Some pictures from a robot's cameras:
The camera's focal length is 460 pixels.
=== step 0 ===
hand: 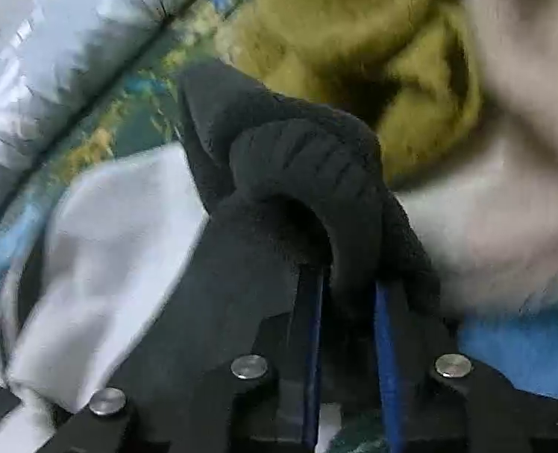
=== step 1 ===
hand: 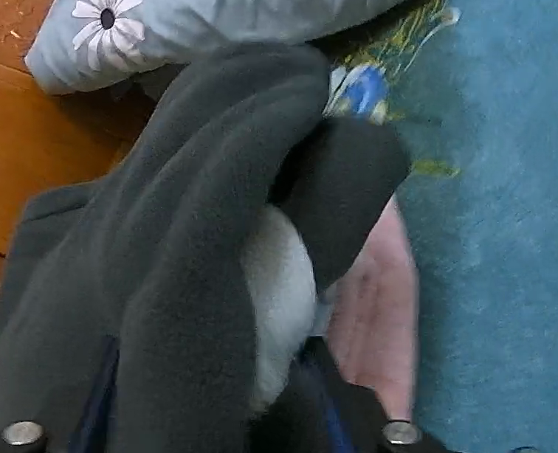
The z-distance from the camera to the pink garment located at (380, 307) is 24 centimeters.
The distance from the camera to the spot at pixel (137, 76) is 61 centimeters.
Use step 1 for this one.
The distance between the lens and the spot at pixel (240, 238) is 11 centimeters.
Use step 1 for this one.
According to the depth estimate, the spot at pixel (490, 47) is 29 centimeters from the camera.
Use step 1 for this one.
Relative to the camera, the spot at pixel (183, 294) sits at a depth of 10 centimeters.
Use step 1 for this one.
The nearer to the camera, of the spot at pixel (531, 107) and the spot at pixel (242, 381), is the spot at pixel (242, 381).
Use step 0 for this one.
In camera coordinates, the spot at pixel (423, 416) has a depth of 7 centimeters.
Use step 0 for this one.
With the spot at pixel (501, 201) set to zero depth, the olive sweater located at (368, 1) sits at 5 centimeters.
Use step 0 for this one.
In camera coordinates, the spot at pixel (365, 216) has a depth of 10 centimeters.
